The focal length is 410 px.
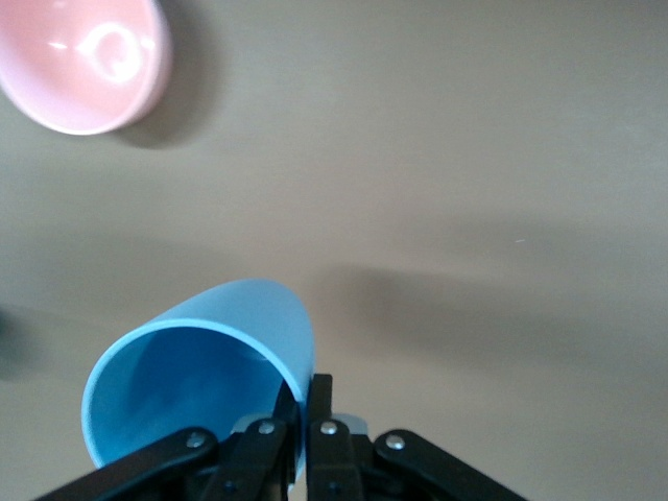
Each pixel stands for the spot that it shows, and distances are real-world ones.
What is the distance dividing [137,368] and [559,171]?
0.327 m

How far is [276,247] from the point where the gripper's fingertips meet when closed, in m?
0.217

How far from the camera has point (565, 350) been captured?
0.359 metres

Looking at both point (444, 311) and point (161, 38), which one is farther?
point (444, 311)

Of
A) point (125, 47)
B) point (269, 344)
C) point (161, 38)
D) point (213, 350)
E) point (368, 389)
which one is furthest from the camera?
point (368, 389)

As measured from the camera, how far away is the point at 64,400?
43.7 centimetres

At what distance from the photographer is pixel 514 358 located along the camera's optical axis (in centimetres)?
36.6

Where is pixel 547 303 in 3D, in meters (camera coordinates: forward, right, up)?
(0.351, 0.184, -0.045)

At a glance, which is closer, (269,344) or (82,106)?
(269,344)

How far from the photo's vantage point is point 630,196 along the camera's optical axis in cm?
32.2

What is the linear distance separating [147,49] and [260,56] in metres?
0.091

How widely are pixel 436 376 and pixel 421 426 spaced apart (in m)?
0.057

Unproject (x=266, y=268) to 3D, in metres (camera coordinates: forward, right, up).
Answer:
(0.373, -0.065, -0.015)

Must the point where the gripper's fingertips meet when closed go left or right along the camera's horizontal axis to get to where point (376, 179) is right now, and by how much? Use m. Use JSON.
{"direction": "right", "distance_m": 0.044}

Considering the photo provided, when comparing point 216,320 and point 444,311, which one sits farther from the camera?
point 444,311

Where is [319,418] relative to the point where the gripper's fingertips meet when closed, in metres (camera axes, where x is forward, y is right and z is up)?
(-0.039, 0.006, 0.008)

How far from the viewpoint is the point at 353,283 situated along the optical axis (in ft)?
1.202

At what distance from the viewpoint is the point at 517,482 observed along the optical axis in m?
0.397

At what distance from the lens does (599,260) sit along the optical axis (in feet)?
1.105

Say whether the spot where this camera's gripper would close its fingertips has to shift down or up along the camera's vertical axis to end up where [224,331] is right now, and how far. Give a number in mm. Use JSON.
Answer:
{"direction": "up", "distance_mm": 33}

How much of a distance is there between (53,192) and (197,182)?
0.145 m

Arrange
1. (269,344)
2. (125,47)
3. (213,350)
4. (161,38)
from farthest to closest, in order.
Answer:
(125,47), (161,38), (213,350), (269,344)

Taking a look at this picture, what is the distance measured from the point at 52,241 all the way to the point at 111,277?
0.067 metres

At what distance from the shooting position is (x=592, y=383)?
0.363 m

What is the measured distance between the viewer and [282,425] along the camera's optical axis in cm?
11.9

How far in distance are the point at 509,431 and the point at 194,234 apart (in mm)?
353

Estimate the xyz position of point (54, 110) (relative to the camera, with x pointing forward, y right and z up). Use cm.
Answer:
(31.9, -22.5, 11.3)
